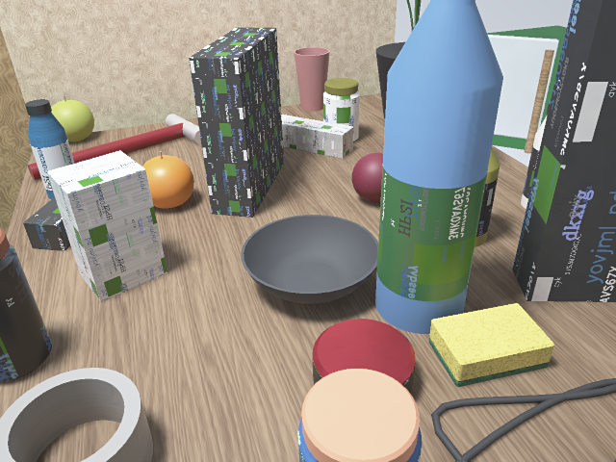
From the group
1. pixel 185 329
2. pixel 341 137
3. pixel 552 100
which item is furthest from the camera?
pixel 341 137

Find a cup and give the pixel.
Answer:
(312, 76)

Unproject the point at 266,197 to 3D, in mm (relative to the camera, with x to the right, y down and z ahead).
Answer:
(-59, -47, 732)

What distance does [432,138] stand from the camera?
39.0 cm

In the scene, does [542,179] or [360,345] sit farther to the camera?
[542,179]

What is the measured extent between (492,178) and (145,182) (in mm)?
368

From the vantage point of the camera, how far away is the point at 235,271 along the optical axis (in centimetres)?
58.5

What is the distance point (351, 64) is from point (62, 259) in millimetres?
764

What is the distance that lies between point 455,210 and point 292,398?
20.6cm

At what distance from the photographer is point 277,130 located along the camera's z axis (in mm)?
770

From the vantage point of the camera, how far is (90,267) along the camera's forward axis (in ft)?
1.711

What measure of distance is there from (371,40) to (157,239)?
0.768m

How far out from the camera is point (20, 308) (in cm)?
43.4

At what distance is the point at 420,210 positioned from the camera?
425 mm

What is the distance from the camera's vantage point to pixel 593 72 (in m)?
0.405

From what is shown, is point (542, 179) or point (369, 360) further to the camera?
point (542, 179)

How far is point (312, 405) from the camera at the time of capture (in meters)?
0.292

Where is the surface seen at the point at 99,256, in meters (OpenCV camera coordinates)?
(-0.210, 0.026, 0.523)
